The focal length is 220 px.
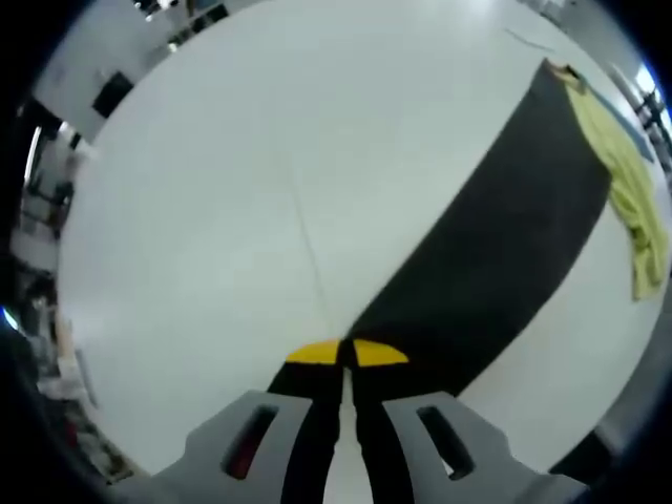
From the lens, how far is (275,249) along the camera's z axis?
0.465ft

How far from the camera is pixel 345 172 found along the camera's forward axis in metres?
0.145

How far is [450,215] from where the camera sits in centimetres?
13.1

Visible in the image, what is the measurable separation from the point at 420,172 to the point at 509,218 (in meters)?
0.074

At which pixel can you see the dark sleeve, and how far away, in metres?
[494,252], 0.126 metres

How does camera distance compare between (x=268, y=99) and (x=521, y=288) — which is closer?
(x=521, y=288)

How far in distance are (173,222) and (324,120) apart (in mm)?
164

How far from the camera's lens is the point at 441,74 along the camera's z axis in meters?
0.156

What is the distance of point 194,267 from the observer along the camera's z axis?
0.491 feet

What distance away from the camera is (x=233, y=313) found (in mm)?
137

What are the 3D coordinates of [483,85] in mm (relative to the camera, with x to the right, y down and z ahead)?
(140, -163, 148)

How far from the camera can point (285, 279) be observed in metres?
0.137

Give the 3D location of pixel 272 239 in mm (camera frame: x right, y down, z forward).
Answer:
(-48, -4, 143)

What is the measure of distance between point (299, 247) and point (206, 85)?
0.296 metres

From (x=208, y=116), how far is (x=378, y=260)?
0.243 meters

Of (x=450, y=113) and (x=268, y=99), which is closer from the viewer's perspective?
(x=450, y=113)

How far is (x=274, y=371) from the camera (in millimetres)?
126
